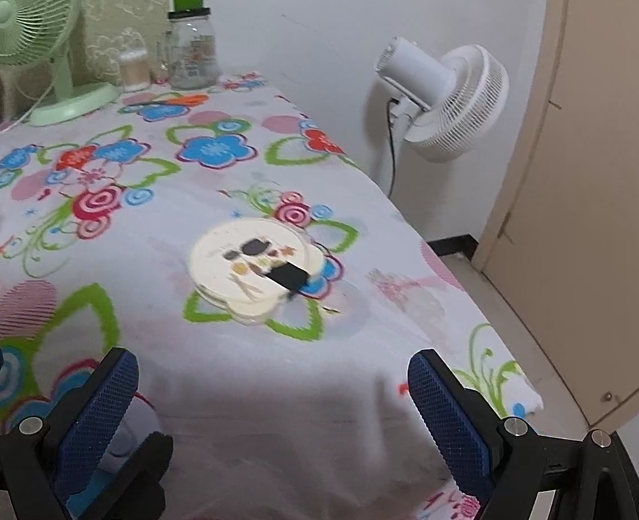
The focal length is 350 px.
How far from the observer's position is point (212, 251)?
204 millimetres

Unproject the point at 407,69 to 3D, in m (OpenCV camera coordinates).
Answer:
(0.182, -0.364, 0.586)

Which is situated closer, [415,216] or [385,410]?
[385,410]

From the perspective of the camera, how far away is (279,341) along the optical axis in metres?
0.172

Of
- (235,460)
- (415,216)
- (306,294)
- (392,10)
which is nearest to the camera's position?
(235,460)

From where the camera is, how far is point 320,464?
0.128 m

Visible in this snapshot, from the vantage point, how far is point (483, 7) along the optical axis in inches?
26.93

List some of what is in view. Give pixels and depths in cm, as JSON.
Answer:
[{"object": "white fan", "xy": [445, 100], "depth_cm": 61.4}, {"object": "cream round compact", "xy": [255, 270], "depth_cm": 19.6}]

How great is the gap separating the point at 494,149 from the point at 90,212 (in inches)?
46.19

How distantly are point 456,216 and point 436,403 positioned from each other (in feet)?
4.019

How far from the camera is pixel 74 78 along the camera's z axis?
1.618 feet

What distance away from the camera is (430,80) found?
1.964ft

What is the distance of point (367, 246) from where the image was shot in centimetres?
23.5

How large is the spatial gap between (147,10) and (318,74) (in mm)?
395

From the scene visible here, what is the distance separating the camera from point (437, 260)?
232 mm

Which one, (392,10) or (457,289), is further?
(392,10)

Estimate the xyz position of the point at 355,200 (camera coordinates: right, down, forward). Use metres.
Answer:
(0.029, -0.047, 0.276)

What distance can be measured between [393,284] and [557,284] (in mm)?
1083
